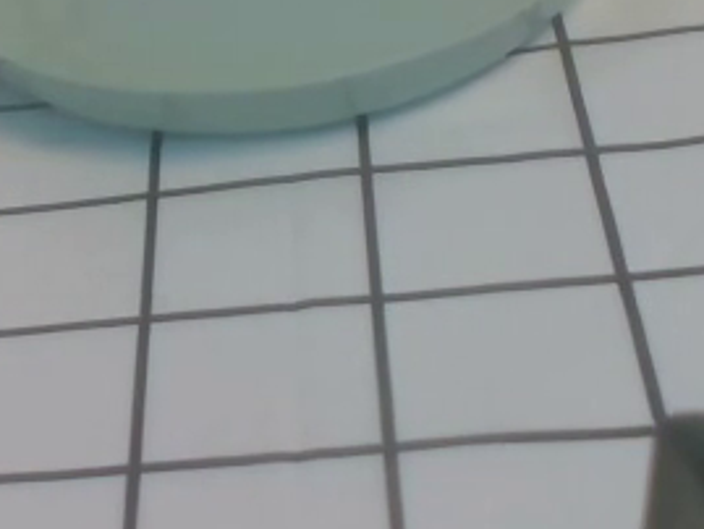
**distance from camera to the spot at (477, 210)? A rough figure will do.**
0.38 meters

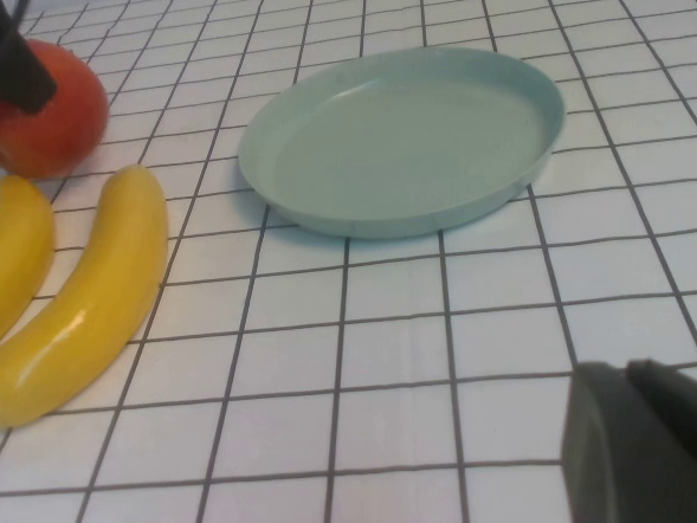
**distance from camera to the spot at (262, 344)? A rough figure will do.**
0.36 meters

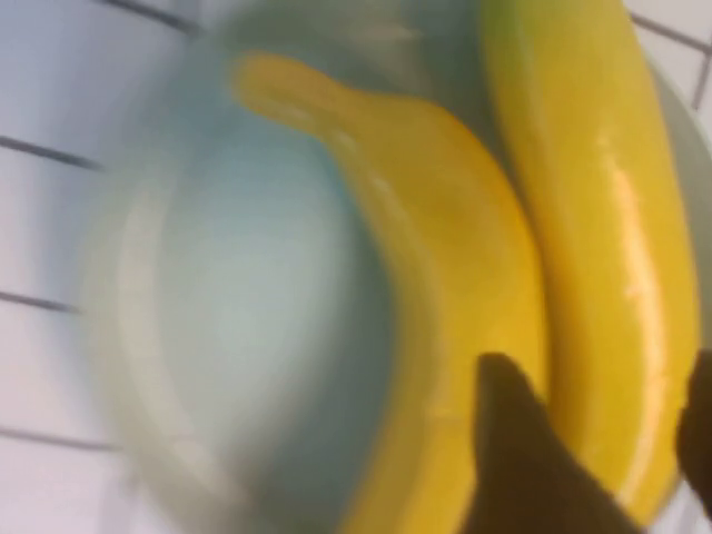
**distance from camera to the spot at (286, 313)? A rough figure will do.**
0.22 meters

